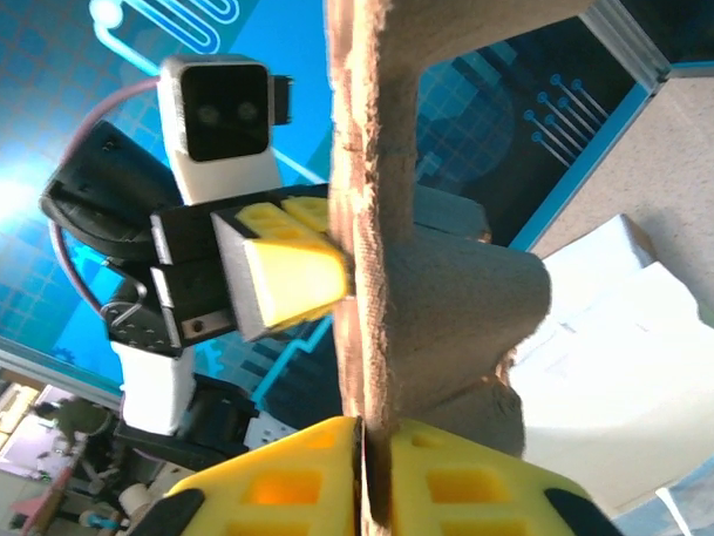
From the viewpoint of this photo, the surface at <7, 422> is 271.7 centimetres away.
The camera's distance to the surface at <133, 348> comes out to 35.7 centimetres.
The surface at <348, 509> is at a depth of 6.0 centimetres.
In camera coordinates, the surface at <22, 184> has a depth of 70.8 centimetres.
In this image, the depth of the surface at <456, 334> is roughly 9.3 centimetres.
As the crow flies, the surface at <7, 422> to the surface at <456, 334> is 347.1 centimetres.
